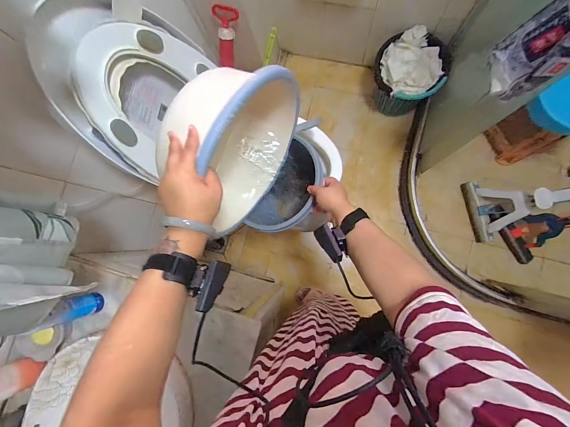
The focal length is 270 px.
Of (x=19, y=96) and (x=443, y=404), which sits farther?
(x=19, y=96)

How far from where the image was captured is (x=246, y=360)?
2.085 feet

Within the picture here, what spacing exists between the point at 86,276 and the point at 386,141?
123.8cm

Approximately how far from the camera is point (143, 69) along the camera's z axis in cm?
69.5

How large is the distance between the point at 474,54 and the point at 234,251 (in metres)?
1.293

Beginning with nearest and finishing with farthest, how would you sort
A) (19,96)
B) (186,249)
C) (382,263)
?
(186,249)
(382,263)
(19,96)

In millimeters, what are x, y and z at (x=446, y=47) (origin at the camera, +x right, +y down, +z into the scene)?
(670, -692, 1136)

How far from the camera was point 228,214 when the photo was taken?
0.712 m

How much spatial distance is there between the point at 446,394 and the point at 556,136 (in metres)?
1.362

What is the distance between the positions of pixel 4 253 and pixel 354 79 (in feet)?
4.875

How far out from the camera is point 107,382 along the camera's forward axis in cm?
25.9

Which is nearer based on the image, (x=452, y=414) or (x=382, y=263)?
(x=452, y=414)

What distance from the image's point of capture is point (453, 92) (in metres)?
1.112

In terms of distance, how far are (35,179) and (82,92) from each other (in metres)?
0.274

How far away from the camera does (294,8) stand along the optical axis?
3.933 feet

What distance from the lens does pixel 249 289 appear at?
1.186 m

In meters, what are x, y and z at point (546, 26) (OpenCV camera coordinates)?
(0.463, -0.332, 0.483)

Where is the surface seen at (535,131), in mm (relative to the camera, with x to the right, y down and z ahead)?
(1037, -340, 1131)

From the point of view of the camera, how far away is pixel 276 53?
50.46 inches

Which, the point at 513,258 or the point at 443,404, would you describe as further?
the point at 513,258

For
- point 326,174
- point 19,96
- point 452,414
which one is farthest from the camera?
point 326,174

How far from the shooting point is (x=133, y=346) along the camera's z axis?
10.99 inches

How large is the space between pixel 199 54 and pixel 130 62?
22.4 cm
